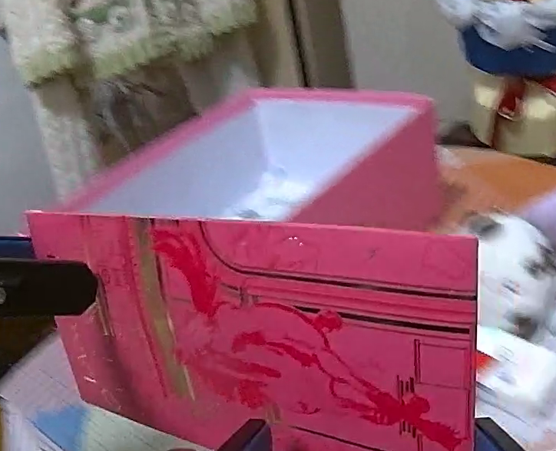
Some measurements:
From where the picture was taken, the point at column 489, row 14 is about 0.733 m away.
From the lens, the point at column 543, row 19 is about 0.709 m away.
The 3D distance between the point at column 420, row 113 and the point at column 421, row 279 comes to 0.349 m.
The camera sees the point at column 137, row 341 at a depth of 0.187 m.
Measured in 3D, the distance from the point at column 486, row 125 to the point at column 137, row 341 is 0.833 m.
